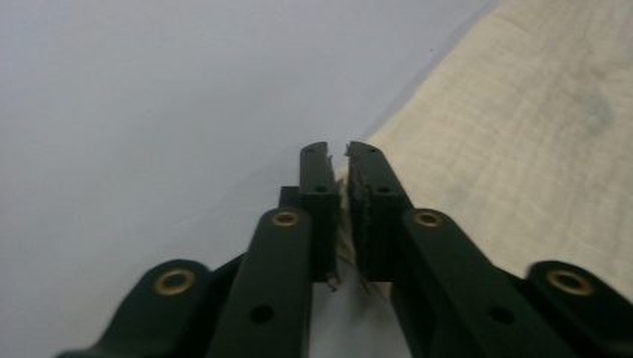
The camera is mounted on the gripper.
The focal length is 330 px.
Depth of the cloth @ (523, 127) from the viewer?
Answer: 14.0 cm.
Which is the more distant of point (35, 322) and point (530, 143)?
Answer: Point (530, 143).
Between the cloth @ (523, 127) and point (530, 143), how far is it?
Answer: 0.9 cm.
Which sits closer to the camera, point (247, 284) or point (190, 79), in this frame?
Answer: Point (247, 284).
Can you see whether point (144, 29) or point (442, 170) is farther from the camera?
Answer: Point (144, 29).
